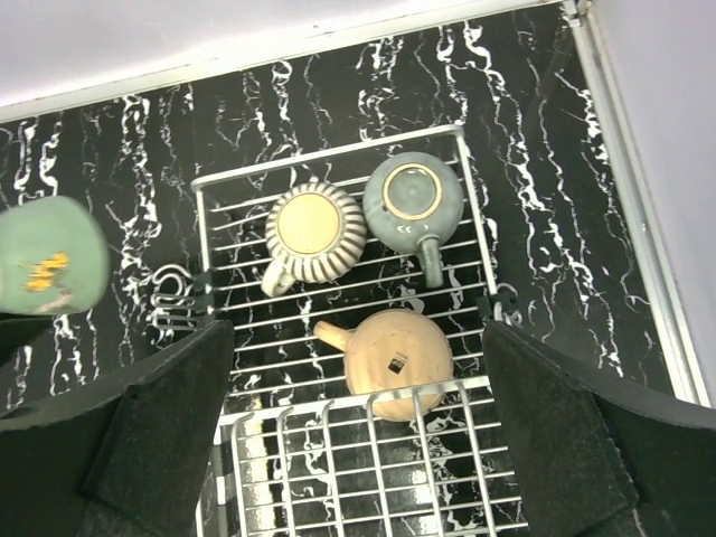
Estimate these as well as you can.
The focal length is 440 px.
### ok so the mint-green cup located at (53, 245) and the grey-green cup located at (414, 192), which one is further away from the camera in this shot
The grey-green cup

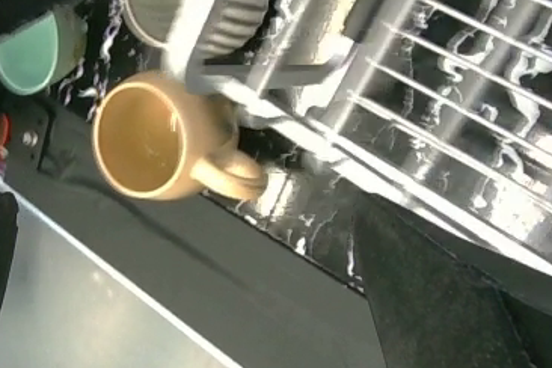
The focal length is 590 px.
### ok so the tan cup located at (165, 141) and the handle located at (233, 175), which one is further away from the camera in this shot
The tan cup

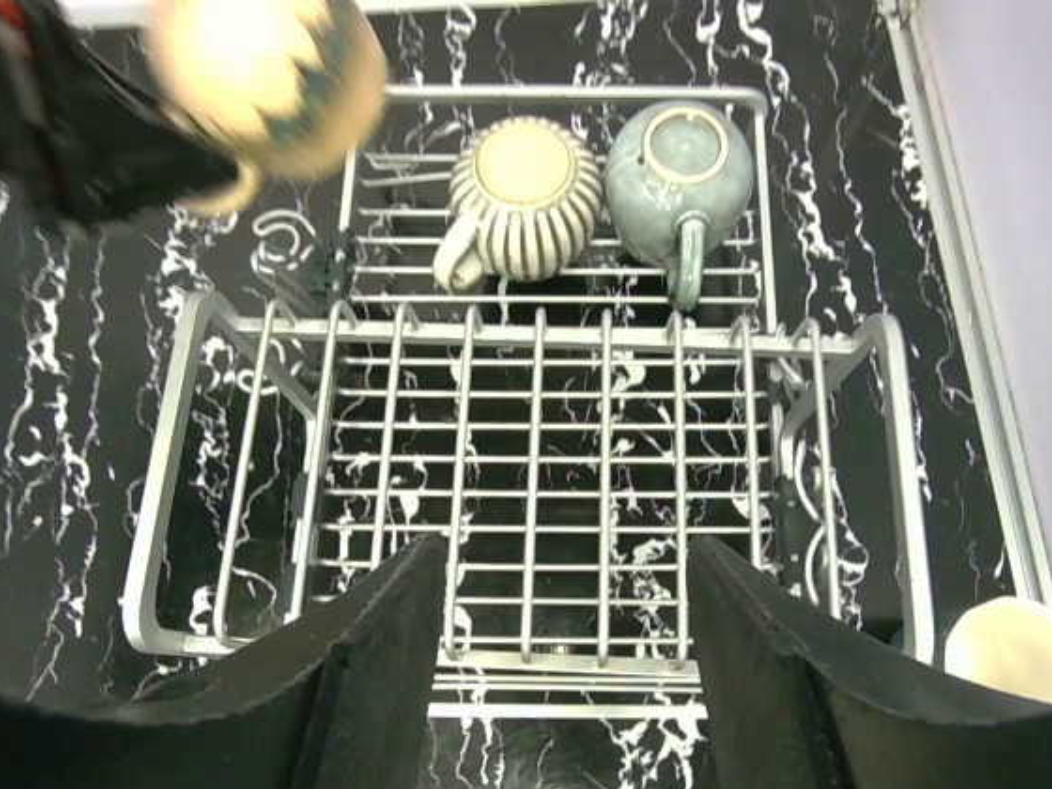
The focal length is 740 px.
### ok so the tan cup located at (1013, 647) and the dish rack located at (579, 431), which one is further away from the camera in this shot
The dish rack

